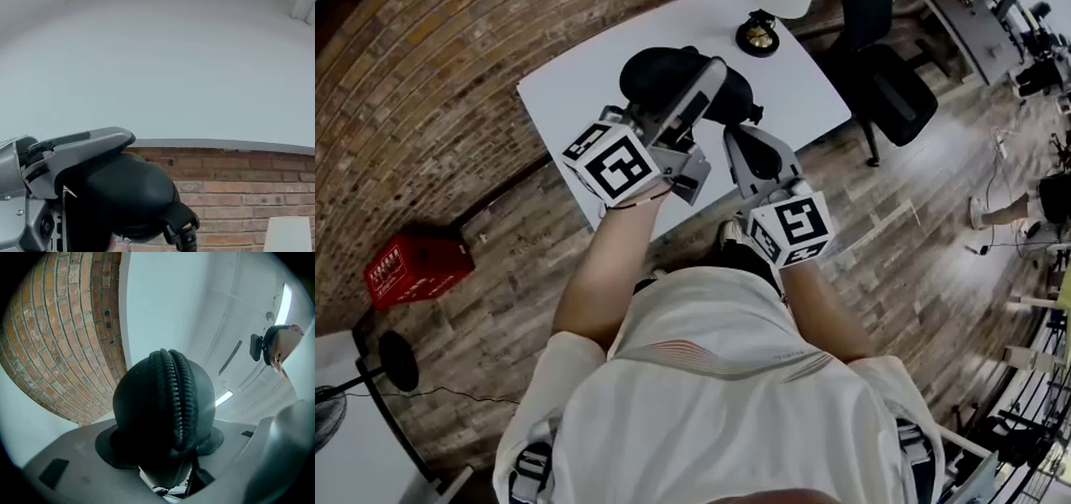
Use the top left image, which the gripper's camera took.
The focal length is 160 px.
Input: Need depth of the case seen at (118, 192) from the camera. (Unit: cm)
Output: 10.4
Input: What is the direct line distance between the case seen at (118, 192) and point (165, 64), in cm?
Output: 81.3
Input: So how far away from us is point (129, 228) in this picture, in cm?
Output: 9.5
Input: How far is point (234, 193) located from point (129, 228), in cm?
Output: 69.9
Input: Point (259, 155) closer than 200 cm to the lens?
Output: Yes.
Input: For this image, determine the depth of point (165, 64). (Unit: cm)
Output: 83.2
Input: In this picture, how far from the camera is point (273, 144), in cm?
Output: 63.1
Input: distance camera point (234, 193)
(Unit: cm)
Output: 64.6
